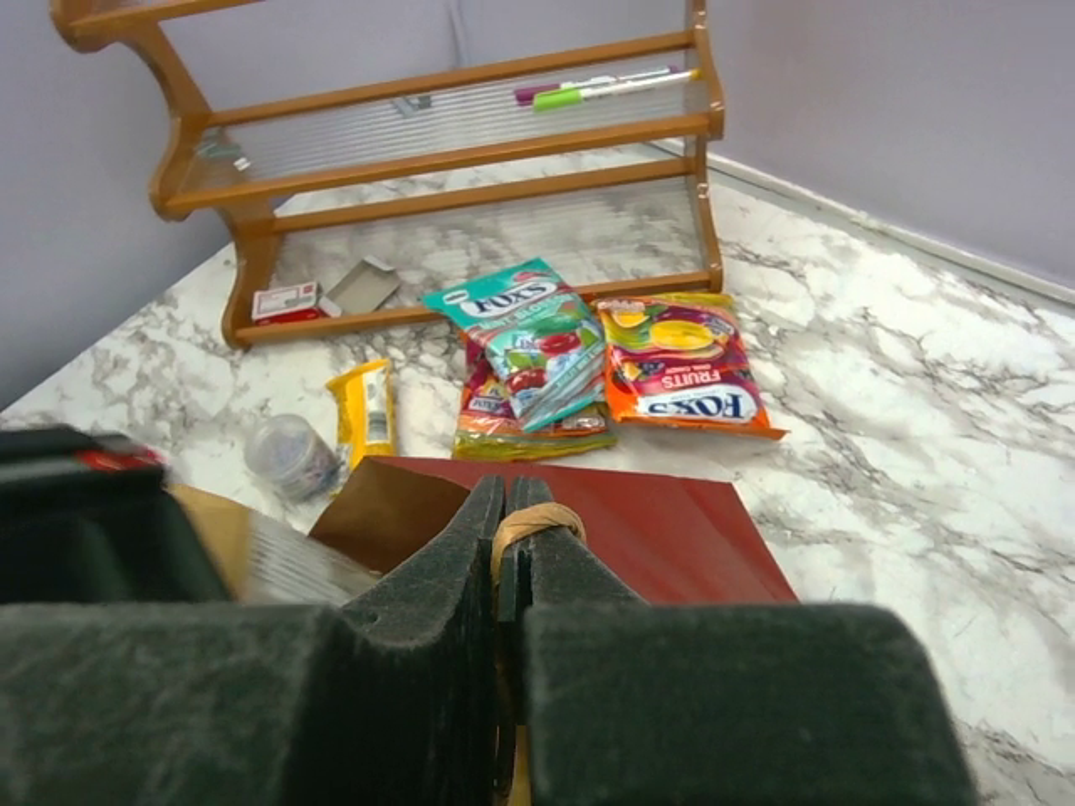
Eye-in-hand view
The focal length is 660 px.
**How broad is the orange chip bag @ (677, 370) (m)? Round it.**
0.12 m

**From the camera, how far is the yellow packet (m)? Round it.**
0.59 m

